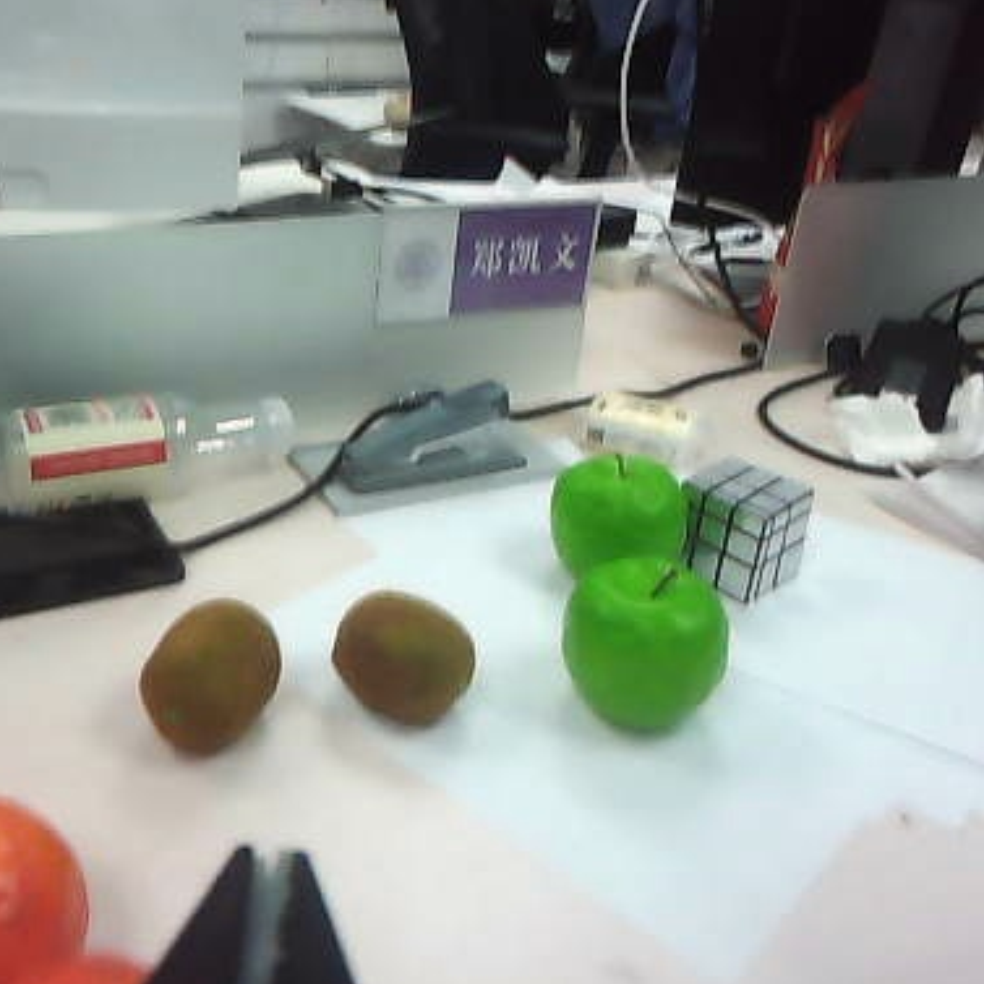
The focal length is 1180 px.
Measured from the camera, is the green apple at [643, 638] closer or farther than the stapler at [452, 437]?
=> closer
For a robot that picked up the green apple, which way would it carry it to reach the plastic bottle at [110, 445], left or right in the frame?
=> left
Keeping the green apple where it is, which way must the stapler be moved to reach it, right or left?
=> right
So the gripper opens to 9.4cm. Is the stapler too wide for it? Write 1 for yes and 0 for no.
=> 0
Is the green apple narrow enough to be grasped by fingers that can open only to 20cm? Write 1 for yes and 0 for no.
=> 1
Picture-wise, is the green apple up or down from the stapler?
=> down
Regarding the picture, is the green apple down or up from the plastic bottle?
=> down
